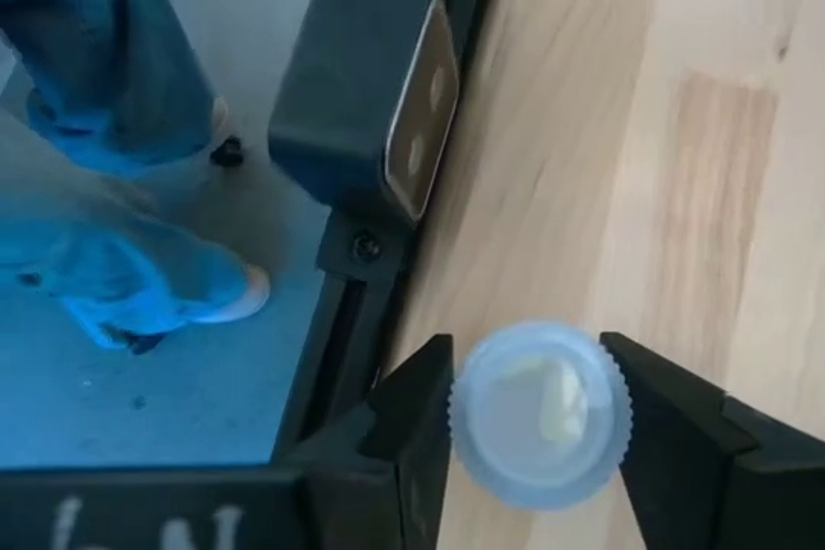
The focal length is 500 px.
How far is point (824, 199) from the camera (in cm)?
15.7
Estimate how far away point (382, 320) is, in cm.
15.0
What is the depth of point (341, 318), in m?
0.147
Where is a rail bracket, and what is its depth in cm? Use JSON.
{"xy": [408, 100], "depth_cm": 10.4}
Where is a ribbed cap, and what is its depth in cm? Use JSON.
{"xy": [463, 411], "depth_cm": 8.4}
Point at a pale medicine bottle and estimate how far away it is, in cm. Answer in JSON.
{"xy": [538, 413], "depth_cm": 8.2}
